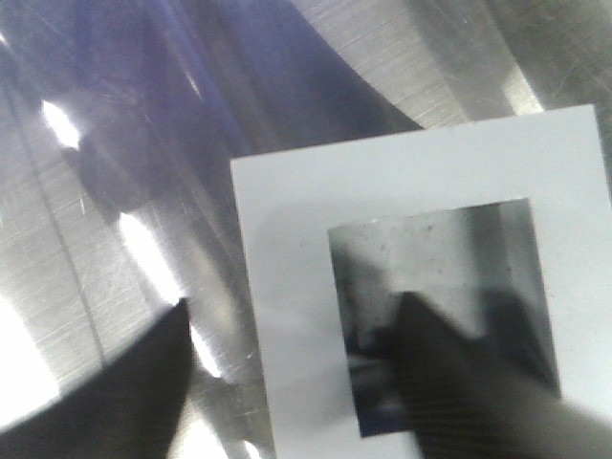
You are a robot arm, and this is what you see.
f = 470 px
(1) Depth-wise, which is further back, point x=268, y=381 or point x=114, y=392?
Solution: point x=268, y=381
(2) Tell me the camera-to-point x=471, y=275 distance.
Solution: 5.1 inches
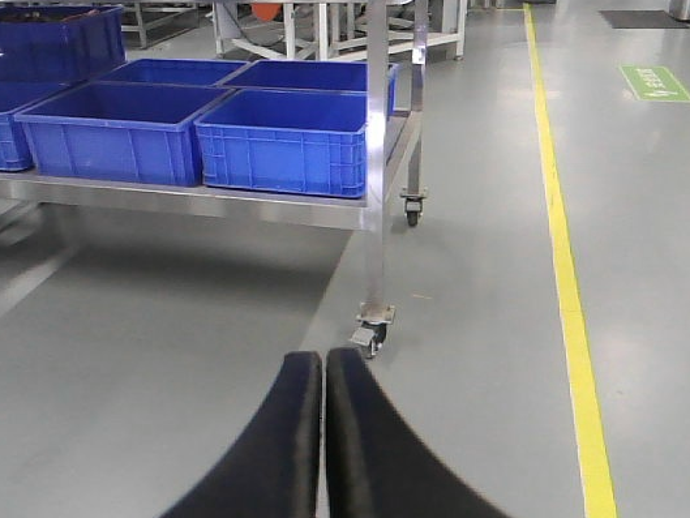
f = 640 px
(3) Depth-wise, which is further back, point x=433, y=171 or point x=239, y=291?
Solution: point x=433, y=171
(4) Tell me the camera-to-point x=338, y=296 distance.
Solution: 74.1 inches
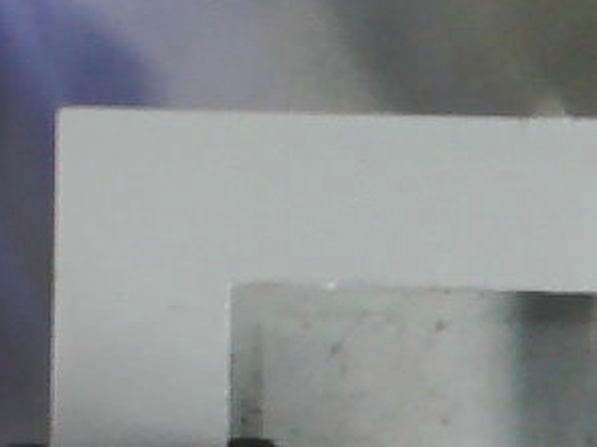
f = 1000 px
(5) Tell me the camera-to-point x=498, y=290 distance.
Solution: 5.2 inches
